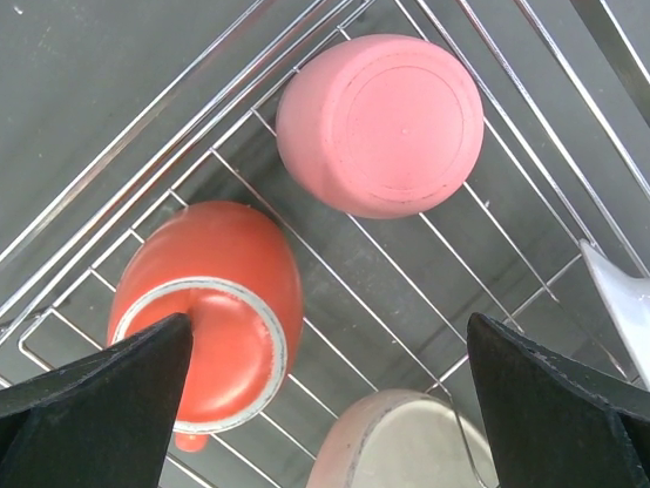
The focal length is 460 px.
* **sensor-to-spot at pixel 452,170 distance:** 5.7 inches
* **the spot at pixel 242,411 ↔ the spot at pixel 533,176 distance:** 9.1 inches
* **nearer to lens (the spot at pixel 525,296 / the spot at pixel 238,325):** The spot at pixel 238,325
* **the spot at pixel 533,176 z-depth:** 11.4 inches
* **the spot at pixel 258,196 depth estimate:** 10.6 inches
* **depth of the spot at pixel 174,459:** 11.7 inches
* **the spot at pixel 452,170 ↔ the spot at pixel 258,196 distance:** 5.8 inches
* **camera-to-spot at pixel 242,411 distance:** 6.2 inches
